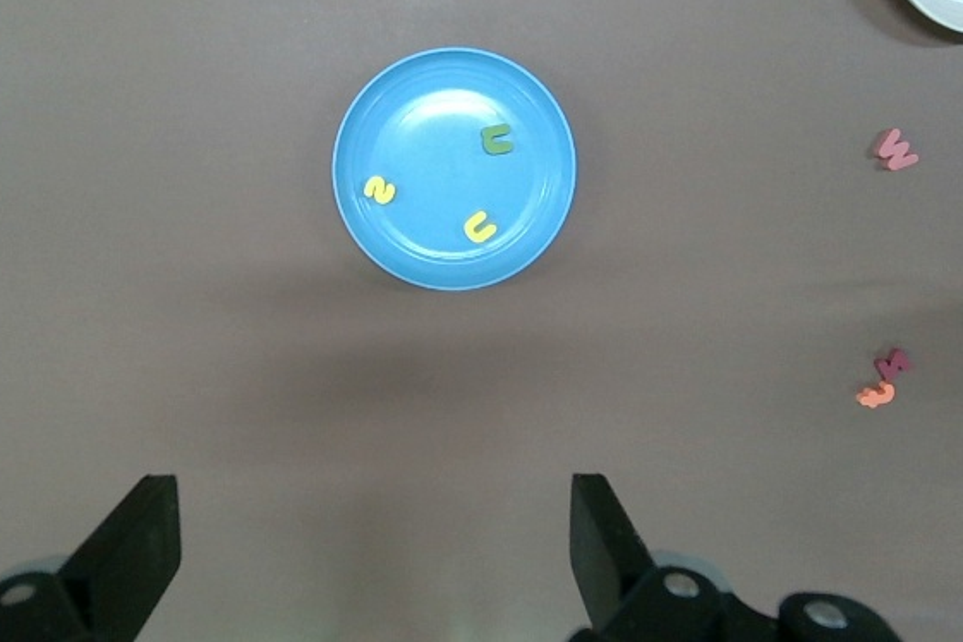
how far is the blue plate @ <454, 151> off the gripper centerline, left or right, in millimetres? 39 mm right
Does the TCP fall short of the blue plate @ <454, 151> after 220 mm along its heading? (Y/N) Y
